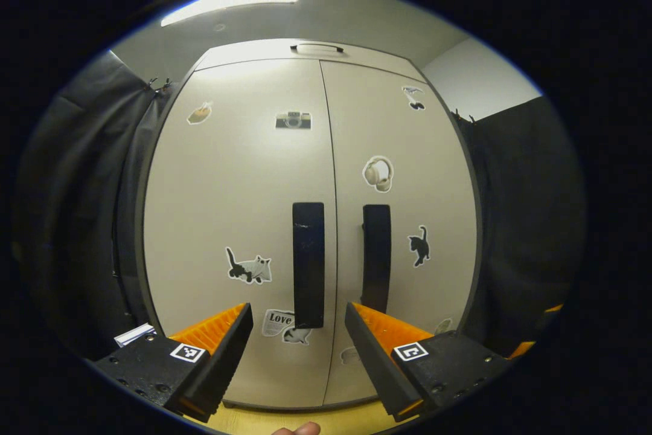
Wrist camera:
> Is the black handle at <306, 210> thinner than 10 millimeters across?
no
> With respect to the cat sticker at <249, 270>, what is the relative position of the black handle at <306, 210> along the camera's left/right, up/down and forward/back axes? I need it in mm. Positive means left and up and forward.
-59, 71, -25
